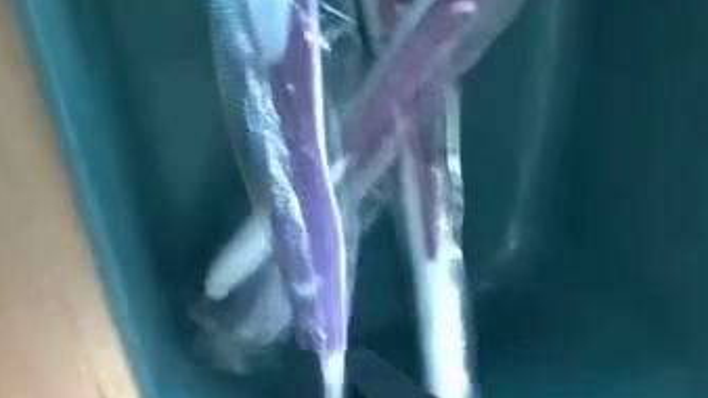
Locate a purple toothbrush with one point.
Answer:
[300, 214]

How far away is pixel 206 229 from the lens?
0.166 metres

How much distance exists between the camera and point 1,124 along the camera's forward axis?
0.148 metres

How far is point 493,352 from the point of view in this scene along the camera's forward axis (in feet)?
0.645

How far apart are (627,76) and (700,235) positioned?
0.042 metres

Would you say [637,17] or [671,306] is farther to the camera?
[671,306]

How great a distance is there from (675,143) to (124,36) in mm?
128

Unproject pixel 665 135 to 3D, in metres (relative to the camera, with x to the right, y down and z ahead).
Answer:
(0.072, -0.015, 0.170)

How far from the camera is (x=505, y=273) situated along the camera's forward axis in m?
0.208

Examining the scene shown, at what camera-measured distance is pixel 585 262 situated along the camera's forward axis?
0.660 ft

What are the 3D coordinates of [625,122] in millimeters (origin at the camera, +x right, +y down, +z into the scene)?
(66, -18, 177)

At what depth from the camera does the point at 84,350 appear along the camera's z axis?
0.614 ft

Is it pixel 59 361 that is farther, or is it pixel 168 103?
pixel 59 361

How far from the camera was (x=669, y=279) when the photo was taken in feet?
0.600

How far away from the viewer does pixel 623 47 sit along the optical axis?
170 mm

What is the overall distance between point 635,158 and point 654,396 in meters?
0.063

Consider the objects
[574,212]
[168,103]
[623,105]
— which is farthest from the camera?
[574,212]
